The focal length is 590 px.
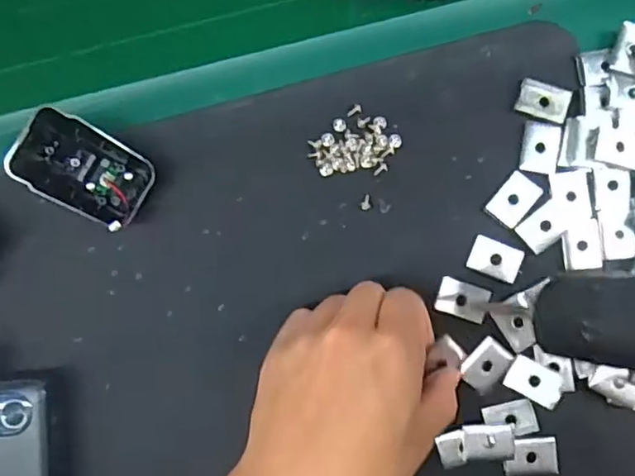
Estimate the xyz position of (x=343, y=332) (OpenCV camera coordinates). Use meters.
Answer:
(0.012, 0.044, 0.271)

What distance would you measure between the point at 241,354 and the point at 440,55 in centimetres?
20.8

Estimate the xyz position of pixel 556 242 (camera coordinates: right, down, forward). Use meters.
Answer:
(0.134, 0.003, 0.332)

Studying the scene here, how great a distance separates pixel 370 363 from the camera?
26.0 cm

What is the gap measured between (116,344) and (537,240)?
249 millimetres

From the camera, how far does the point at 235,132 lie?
1.127 feet

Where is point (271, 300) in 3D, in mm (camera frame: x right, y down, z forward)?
(-27, 36, 341)

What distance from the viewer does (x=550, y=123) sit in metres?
0.337

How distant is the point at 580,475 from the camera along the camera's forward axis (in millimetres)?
321

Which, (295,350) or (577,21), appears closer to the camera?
(295,350)

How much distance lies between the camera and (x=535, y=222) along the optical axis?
13.08 inches

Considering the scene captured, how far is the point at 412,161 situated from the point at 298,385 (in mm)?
149

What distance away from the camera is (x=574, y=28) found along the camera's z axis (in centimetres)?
34.3

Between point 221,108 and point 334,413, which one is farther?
point 221,108

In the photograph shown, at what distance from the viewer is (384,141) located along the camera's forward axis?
1.118 ft

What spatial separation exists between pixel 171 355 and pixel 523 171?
229 millimetres

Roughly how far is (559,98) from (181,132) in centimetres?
21.8

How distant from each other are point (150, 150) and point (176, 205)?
0.035m

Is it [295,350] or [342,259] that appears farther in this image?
[342,259]

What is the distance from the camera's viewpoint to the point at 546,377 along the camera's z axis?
32.4 cm

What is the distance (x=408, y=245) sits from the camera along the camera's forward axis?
338 millimetres
